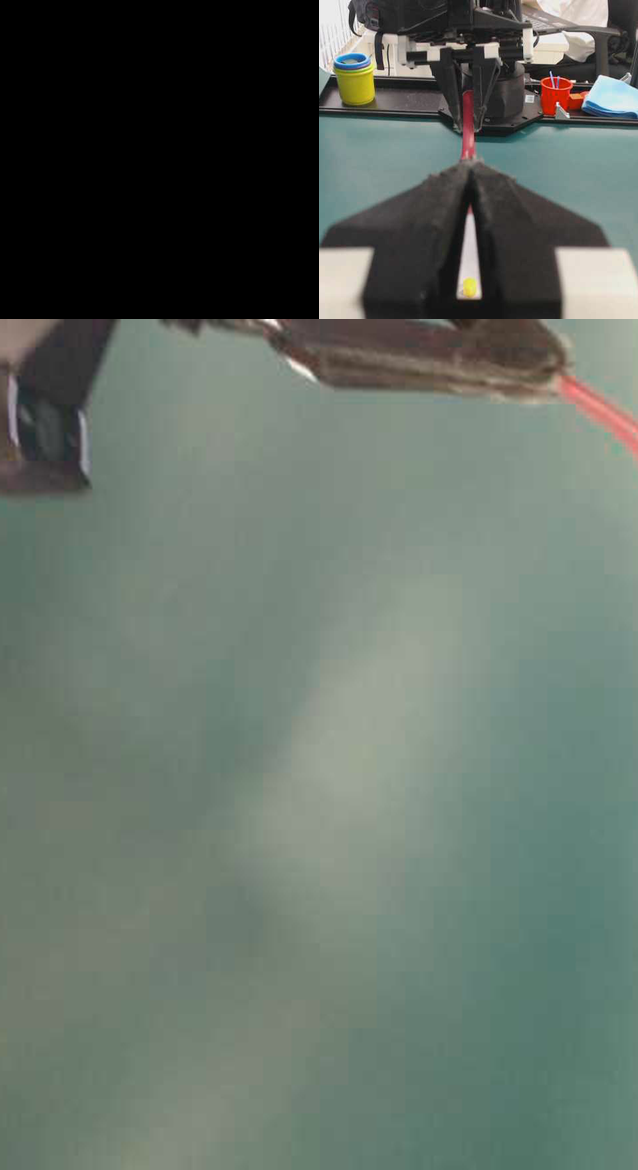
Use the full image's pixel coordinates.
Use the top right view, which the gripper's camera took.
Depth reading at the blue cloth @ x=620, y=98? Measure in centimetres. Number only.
85.7
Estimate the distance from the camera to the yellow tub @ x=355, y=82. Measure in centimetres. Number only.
78.8
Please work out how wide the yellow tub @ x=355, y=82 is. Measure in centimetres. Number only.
6.8
